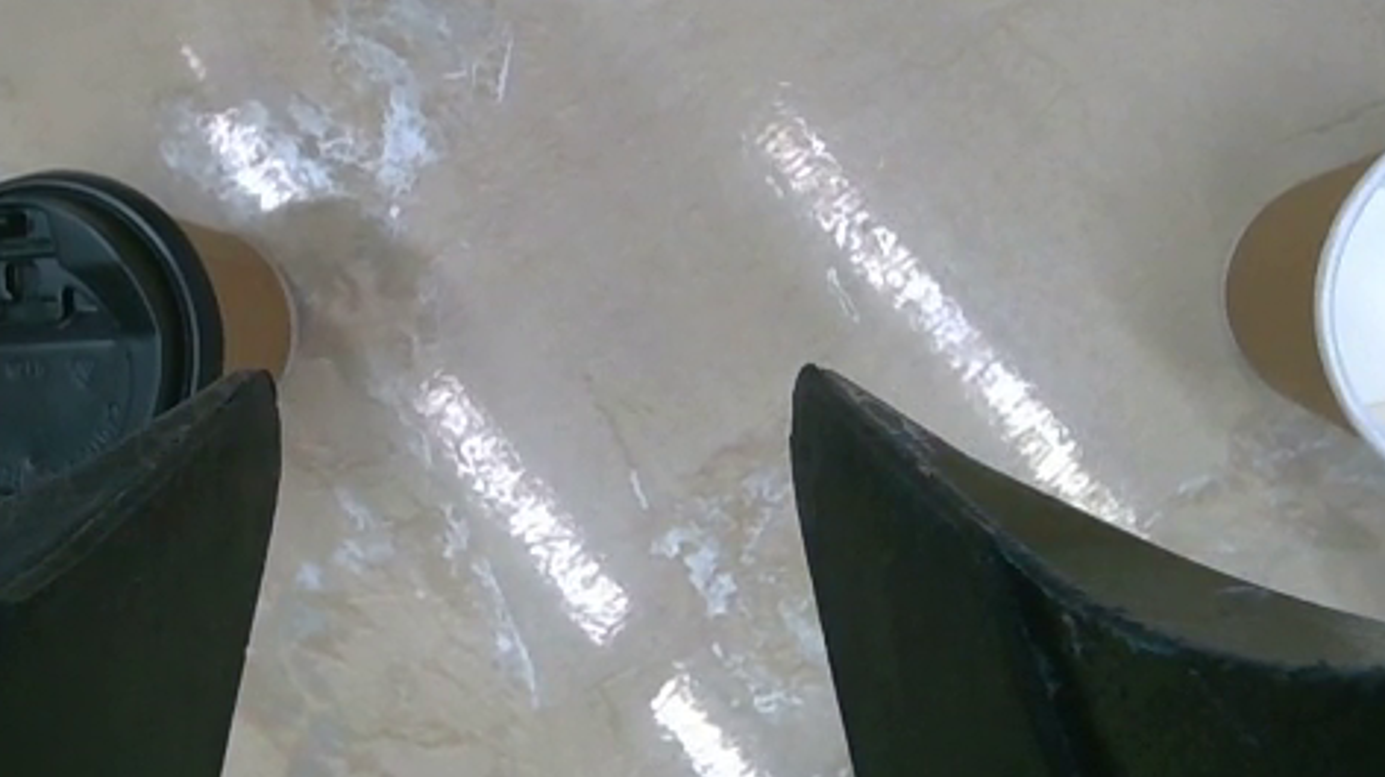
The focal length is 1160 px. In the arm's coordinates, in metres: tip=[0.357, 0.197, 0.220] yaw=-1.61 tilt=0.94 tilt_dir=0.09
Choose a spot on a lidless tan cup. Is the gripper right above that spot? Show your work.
Lidless tan cup: at (1371, 303)
Where the gripper would land: (658, 346)
Offset right in the image: about 0.194 m
Offset up in the image: about 0.013 m
Image right, in the arm's axes = (cos(yaw), sin(yaw)) = (cos(-1.61), sin(-1.61)) = (-0.039, -0.999)
Image up, in the arm's axes = (-sin(yaw), cos(yaw)) = (0.999, -0.039)
Move = offset right * image right + offset up * image up = 0.194 * (-0.039, -0.999) + 0.013 * (0.999, -0.039) = (0.005, -0.194) m
Target = tip + move = (0.357, 0.197) + (0.005, -0.194) = (0.362, 0.003) m
Distance to move = sqrt(0.005^2 + (-0.194)^2) = 0.194 m
Lined up (within 0.02 m)? 0.194 >= 0.02, so no
